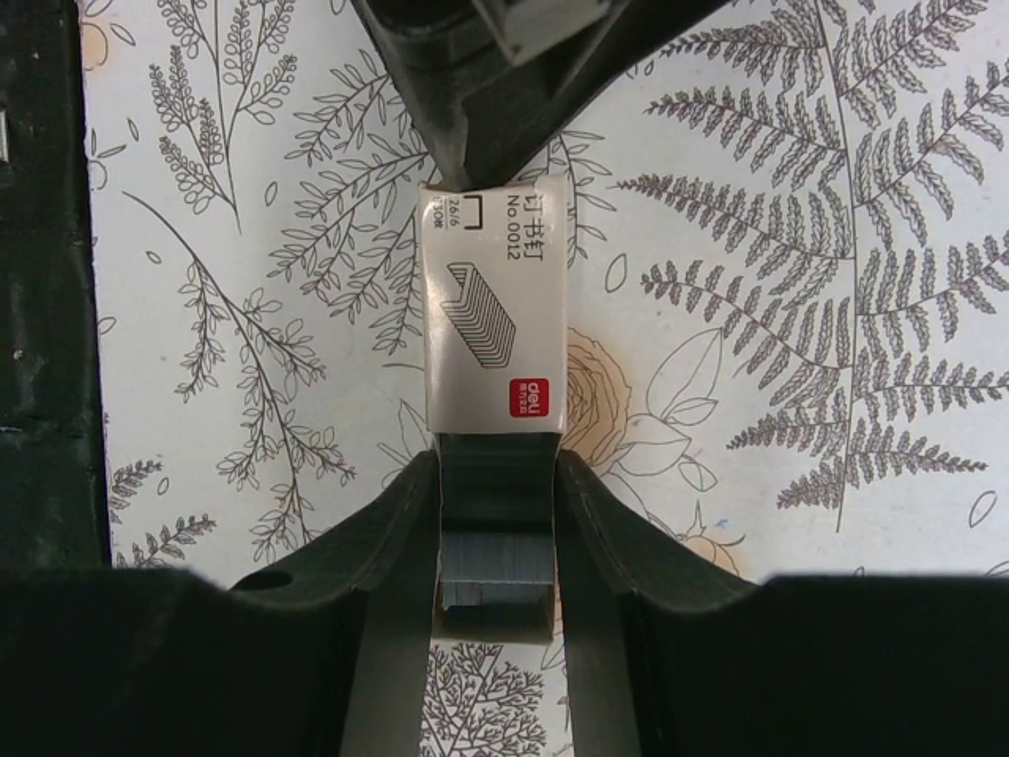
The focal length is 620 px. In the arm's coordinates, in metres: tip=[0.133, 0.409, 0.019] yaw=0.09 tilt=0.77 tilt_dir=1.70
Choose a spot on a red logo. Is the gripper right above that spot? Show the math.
Red logo: pixel (527, 393)
Spot straight below the gripper: (499, 465)
Offset right in the picture ≈ 0.007 m
Offset up in the picture ≈ 0.018 m
Picture right, in the arm's axes = (cos(yaw), sin(yaw)) = (cos(0.09), sin(0.09)) = (0.996, 0.090)
Picture up, in the arm's axes = (-sin(yaw), cos(yaw)) = (-0.090, 0.996)
Move = offset right × picture right + offset up × picture up = 0.007 × (0.996, 0.090) + 0.018 × (-0.090, 0.996) = (0.005, 0.019) m
Goal = tip + move = (0.133, 0.409) + (0.005, 0.019) = (0.138, 0.428) m
Distance to move = √(0.005² + 0.019²) = 0.01965 m
Lined up (within 0.02 m)? 0.01965 < 0.02, so yes
